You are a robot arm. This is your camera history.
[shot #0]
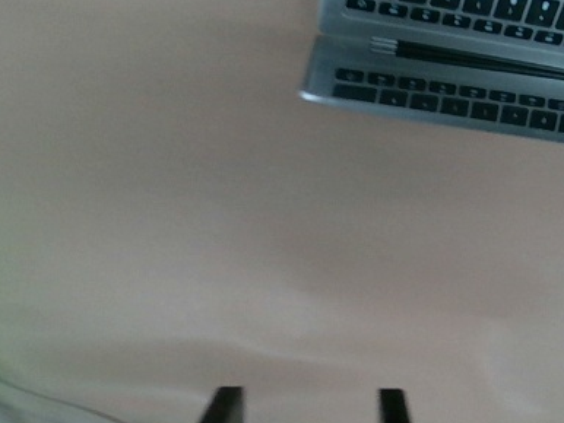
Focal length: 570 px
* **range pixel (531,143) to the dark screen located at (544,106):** 1.8 in
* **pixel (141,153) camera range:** 15.7 in
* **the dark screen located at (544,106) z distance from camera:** 12.7 in
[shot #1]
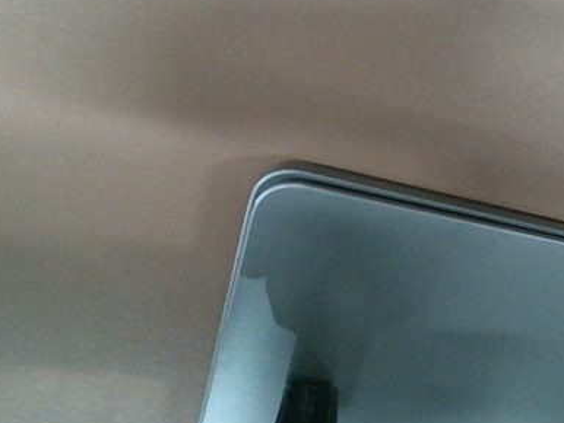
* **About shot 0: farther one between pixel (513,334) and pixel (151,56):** pixel (513,334)
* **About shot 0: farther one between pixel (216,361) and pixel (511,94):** pixel (216,361)
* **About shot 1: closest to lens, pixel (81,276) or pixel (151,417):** pixel (81,276)
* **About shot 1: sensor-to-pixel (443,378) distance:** 6.5 in
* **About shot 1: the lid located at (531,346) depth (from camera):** 6.3 in
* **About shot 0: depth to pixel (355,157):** 15.1 in
